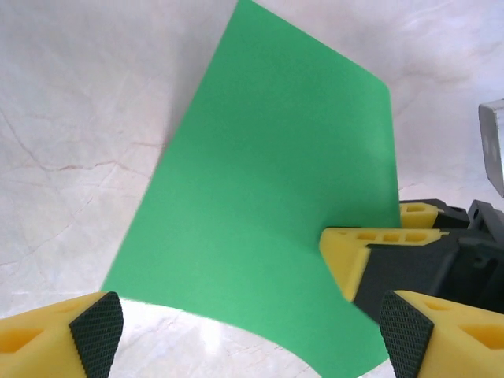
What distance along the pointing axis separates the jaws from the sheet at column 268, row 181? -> Looks like 0.108 meters.
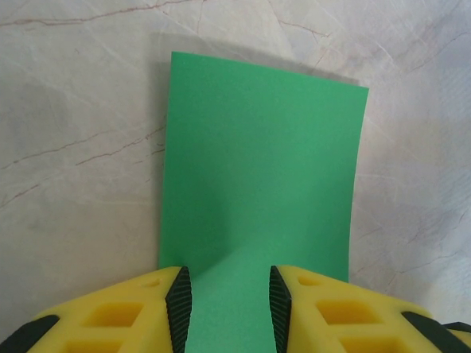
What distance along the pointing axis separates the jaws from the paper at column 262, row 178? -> Looks like 0.026 meters.
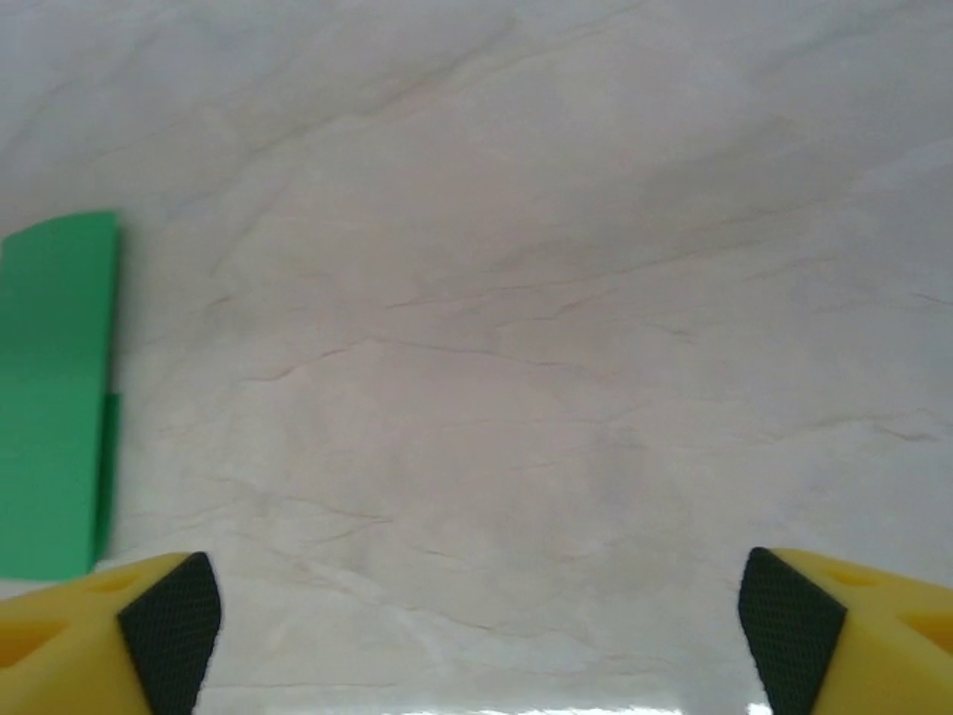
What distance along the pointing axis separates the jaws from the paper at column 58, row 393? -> Looks like 0.205 meters.
